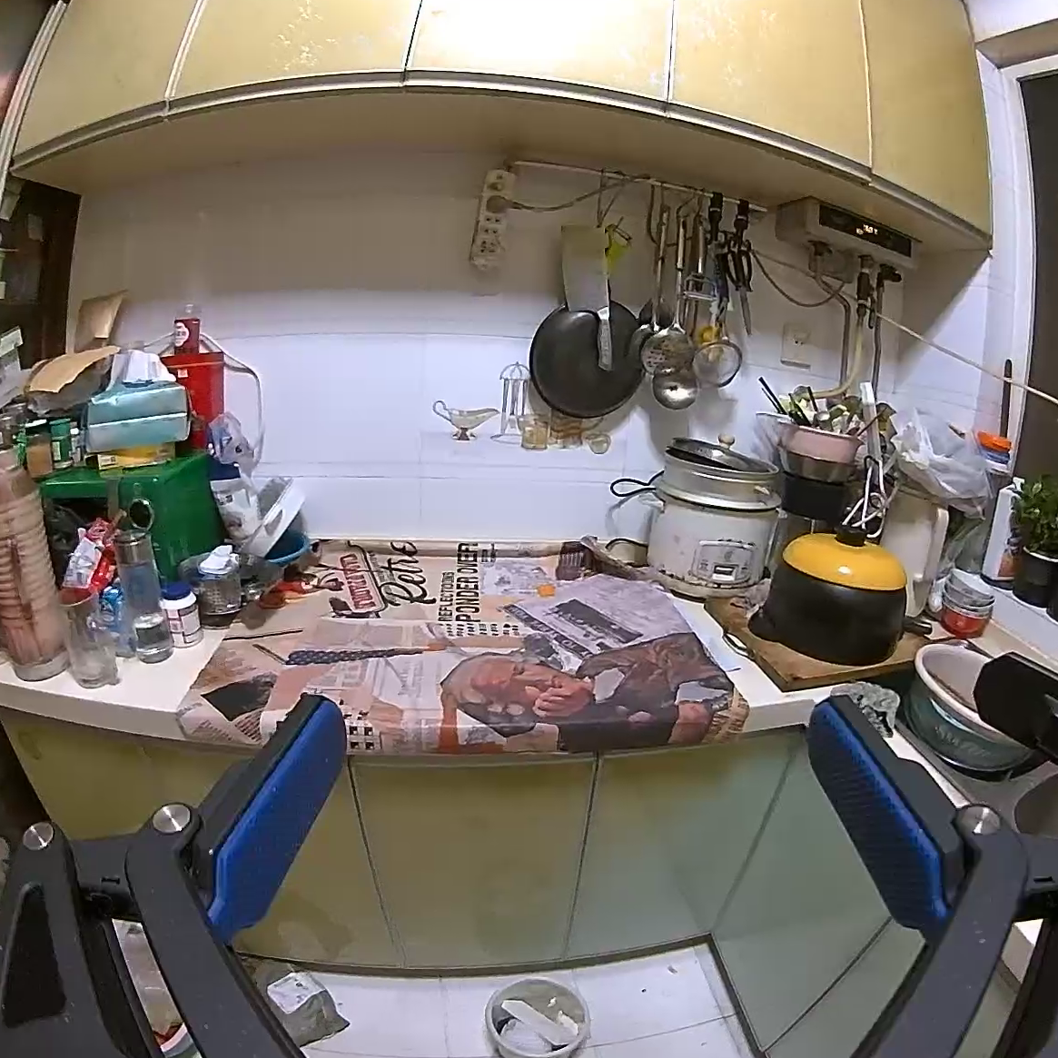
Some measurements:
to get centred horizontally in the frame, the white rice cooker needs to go left.
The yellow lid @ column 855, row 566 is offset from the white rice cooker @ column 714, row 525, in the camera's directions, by 193 mm right, 68 mm down and 180 mm back.
